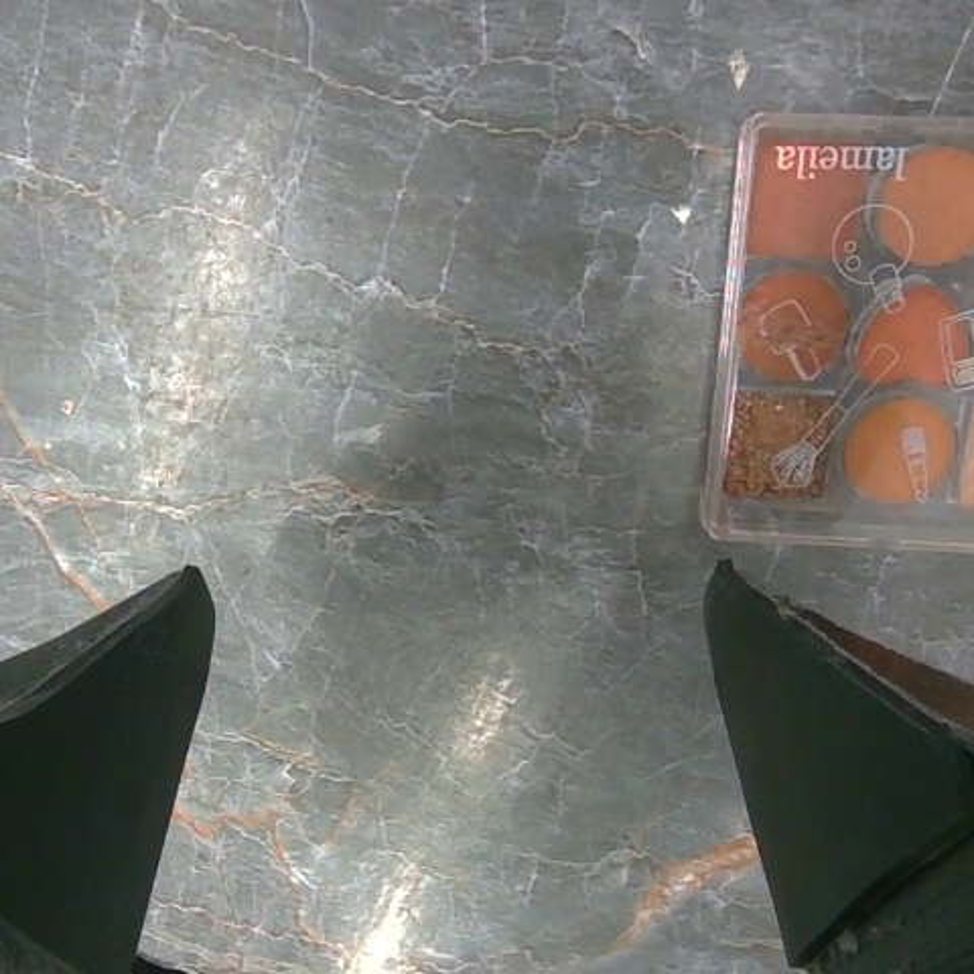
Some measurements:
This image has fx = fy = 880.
Tell me if the tool tip is pointed at the peach round compact seen at (946, 238) with no more than 50mm of miss.
nope
